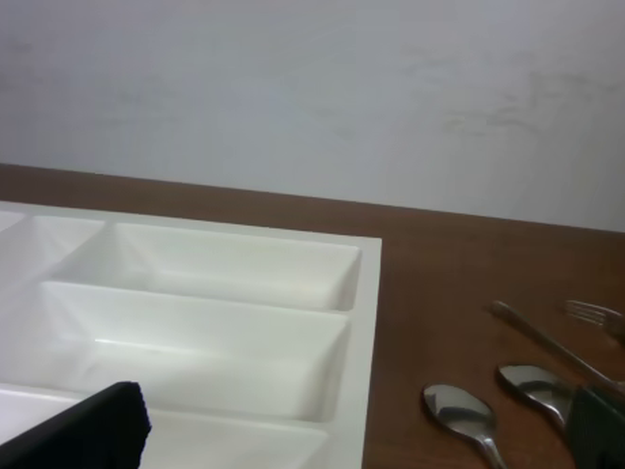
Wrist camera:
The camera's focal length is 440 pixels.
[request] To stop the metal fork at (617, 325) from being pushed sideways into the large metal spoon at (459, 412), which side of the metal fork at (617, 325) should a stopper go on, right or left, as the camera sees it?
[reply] left
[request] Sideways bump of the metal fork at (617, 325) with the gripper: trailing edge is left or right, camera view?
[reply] left
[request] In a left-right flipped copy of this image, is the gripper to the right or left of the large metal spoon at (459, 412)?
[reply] right
